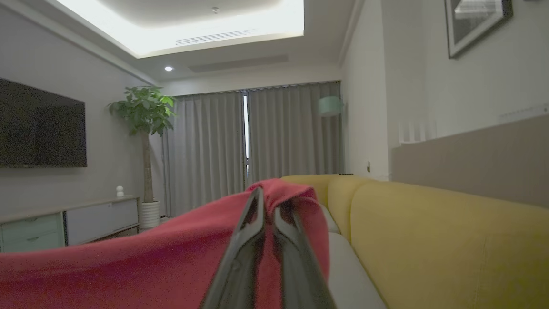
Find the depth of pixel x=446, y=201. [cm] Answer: About 61.8 centimeters.
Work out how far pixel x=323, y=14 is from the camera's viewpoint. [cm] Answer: About 262.6 centimeters.
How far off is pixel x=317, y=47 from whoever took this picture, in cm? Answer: About 326.9 centimeters.
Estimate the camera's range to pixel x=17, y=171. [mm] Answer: About 1835 millimeters.
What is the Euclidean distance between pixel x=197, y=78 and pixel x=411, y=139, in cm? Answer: About 342.3 centimeters.
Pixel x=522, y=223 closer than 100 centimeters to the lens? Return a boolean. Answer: True
